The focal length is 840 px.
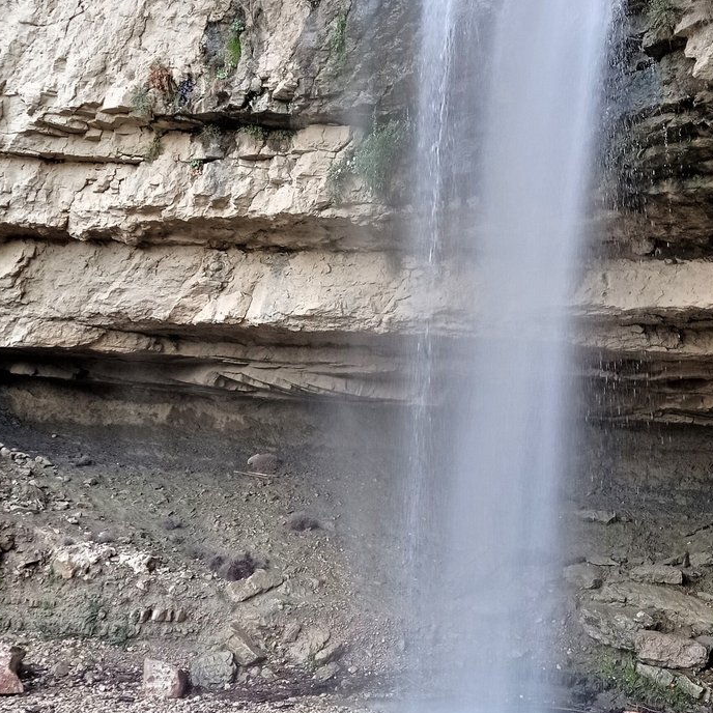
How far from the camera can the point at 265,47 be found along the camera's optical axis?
810 centimetres

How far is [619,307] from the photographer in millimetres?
7357

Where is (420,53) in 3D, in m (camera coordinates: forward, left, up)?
(7.55, -0.59, 2.79)

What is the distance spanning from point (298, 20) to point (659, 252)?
4.04 metres

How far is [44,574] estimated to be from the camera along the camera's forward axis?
810cm

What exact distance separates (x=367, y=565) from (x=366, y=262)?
3146 millimetres

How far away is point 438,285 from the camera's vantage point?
27.0 ft

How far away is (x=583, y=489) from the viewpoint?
9.71 metres

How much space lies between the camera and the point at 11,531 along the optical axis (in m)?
8.32

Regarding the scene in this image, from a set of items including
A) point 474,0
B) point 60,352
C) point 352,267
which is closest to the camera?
point 474,0

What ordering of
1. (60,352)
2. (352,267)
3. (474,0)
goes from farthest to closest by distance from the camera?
1. (60,352)
2. (352,267)
3. (474,0)

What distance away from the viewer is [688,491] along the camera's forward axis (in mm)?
9459

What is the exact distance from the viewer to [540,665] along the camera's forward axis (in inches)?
287

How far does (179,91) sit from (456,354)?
12.7 ft

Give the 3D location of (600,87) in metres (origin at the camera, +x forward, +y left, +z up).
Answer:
(6.38, -1.94, 2.14)

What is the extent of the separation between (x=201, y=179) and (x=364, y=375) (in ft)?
9.20

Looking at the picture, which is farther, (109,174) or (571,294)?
(109,174)

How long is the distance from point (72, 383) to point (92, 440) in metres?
0.90

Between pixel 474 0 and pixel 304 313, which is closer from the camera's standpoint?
pixel 474 0

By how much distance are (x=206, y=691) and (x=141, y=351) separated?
4393 mm

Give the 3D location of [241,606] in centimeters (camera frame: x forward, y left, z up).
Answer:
(806, 104, -232)

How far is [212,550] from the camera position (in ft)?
29.3

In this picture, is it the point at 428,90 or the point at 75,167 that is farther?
the point at 75,167
